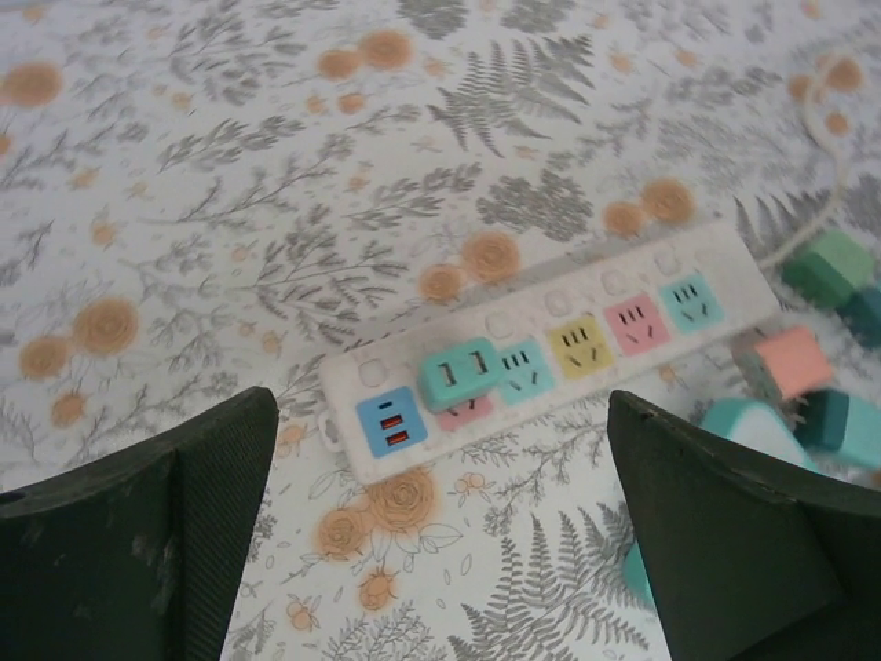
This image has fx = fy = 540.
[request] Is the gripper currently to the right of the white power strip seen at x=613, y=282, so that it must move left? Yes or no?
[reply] No
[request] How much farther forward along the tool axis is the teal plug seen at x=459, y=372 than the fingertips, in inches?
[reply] 3.3
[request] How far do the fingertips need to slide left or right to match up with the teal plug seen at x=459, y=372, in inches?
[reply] 0.4 to the right
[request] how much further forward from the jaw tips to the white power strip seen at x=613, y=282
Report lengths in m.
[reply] 0.172
